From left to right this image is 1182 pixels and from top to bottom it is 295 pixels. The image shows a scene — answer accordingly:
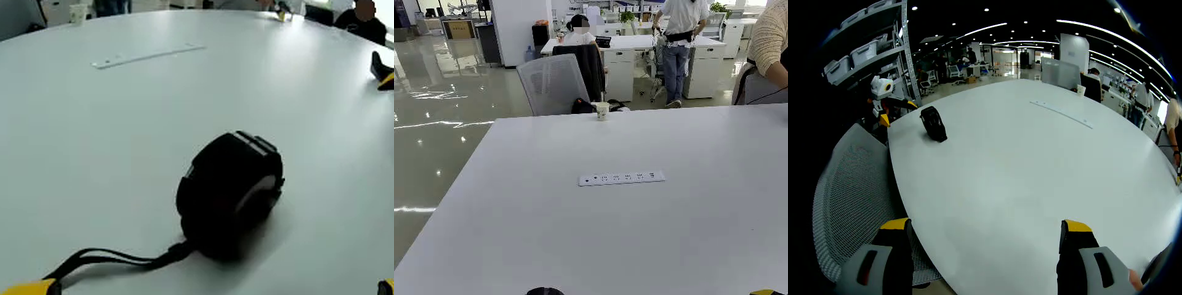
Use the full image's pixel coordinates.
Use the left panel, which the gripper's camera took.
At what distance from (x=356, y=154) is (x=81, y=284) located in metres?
0.377

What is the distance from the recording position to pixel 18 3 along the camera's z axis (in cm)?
91.6

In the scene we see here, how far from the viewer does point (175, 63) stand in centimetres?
57.3

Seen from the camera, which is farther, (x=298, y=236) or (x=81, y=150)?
(x=81, y=150)

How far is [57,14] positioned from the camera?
2.554 meters

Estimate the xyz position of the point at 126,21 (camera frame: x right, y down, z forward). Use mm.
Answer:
(-292, -504, 983)

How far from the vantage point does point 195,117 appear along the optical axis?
388 millimetres

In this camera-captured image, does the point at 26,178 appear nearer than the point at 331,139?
Yes

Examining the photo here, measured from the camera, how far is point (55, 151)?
303 millimetres

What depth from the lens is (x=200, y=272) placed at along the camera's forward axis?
0.196 m

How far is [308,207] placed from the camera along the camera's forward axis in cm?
26.0

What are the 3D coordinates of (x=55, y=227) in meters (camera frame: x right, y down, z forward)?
(-0.131, 0.071, 0.217)

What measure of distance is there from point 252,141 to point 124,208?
0.439ft

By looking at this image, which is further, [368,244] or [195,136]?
[195,136]

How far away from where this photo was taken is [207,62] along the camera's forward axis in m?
0.597

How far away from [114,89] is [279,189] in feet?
1.122

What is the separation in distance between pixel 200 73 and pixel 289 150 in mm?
270
